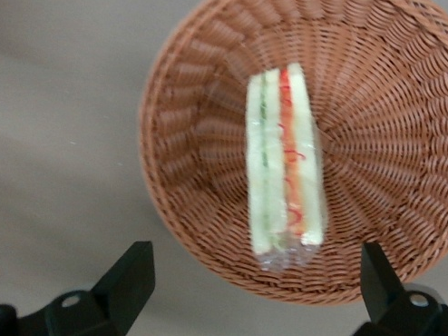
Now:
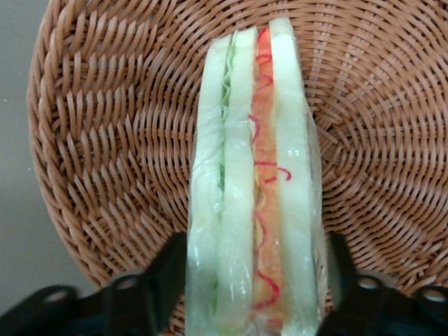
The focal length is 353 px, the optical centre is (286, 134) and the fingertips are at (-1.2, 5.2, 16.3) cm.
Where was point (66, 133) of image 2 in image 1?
[160, 137]
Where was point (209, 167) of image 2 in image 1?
[257, 154]
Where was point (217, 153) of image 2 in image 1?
[261, 146]
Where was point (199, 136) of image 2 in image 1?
[248, 137]
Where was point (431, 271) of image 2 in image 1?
[398, 224]
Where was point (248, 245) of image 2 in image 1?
[283, 194]
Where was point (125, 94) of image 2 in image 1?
[192, 111]
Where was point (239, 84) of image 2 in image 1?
[271, 105]
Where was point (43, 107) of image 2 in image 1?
[150, 121]
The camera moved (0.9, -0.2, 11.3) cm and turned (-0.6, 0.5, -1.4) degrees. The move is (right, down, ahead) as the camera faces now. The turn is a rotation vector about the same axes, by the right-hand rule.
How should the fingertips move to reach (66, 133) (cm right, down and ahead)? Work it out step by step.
Match in image 1: (160, 137)
Lens distortion: small
Without the rotation = (160, 137) rotated by (0.6, -0.5, 1.4) degrees = (157, 130)
Disparity in x = 157 - 66 = 91 px
Pixels from centre = 157 - 286 = -129 px
Depth = (focal length * move right - pixels from centre * move ahead) / disparity = (353 * 0.9 - (-129) * 11.3) / 91 = (317.7 - (-1457.7)) / 91 = 1775.4 / 91 = 19.5 cm
Right of the camera = (x - centre x) * depth / focal length = (66 - 286) * 19.5 / 353 = -12.2 cm
Down from the camera = (y - centre y) * depth / focal length = (133 - 134) * 19.5 / 353 = -0.1 cm
Offset = (right, down, depth) - fingertips = (-12.2, -0.1, 19.5) - (-1.2, 5.2, 16.3) = (-11.0, -5.3, 3.2) cm
Is that point where the fingertips would close? no
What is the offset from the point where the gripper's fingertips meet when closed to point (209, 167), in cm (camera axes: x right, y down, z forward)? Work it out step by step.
Match in image 1: (257, 154)
Lens distortion: small
Without the rotation = (257, 154) rotated by (0.6, -0.5, 1.4) degrees = (253, 150)
Disparity in x = 253 - 209 = 44 px
Pixels from centre = 253 - 286 = -33 px
Depth = (focal length * move right - pixels from centre * move ahead) / disparity = (353 * 0.9 - (-33) * 11.3) / 44 = (317.7 - (-372.9)) / 44 = 690.6 / 44 = 15.7 cm
Right of the camera = (x - centre x) * depth / focal length = (209 - 286) * 15.7 / 353 = -3.4 cm
Down from the camera = (y - centre y) * depth / focal length = (167 - 134) * 15.7 / 353 = 1.5 cm
Offset = (right, down, depth) - fingertips = (-3.4, 1.5, 15.7) - (-1.2, 5.2, 16.3) = (-2.2, -3.7, -0.6) cm
Is that point where the fingertips would close? no
